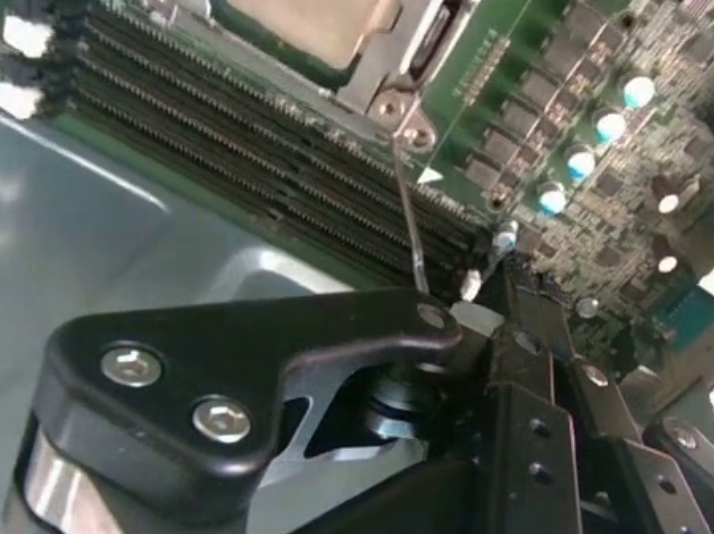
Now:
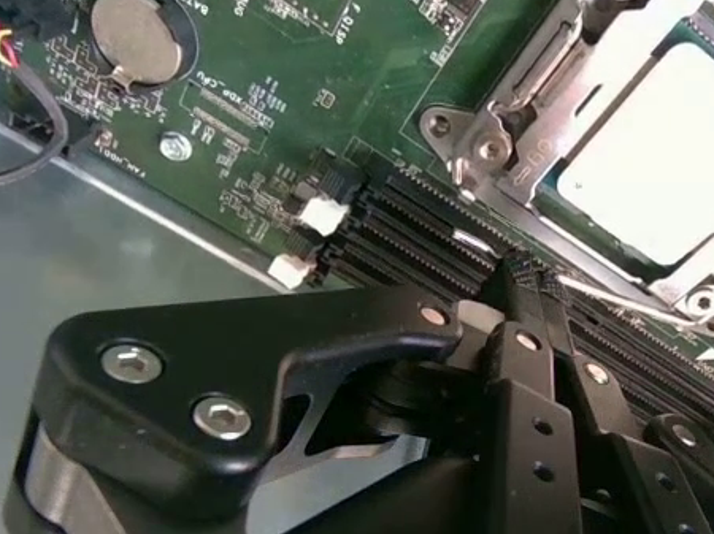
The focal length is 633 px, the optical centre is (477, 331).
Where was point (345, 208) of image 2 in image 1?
[44, 29]
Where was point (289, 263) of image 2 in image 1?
[12, 91]
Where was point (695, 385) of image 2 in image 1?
[428, 212]
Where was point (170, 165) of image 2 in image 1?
out of view
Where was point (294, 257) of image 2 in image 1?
[17, 86]
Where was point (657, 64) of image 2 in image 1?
out of view
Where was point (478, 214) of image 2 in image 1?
[183, 44]
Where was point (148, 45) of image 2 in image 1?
out of view
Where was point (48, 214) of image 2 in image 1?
out of view
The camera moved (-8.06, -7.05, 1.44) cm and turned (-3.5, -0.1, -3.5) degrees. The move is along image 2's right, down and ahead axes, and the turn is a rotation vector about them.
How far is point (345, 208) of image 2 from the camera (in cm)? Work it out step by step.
Same point in image 1: (44, 29)
Lens distortion: too large to triangulate
Depth: about 15.0 cm
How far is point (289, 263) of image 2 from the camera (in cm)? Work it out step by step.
Same point in image 1: (12, 91)
Lens distortion: too large to triangulate
Depth: about 15.9 cm
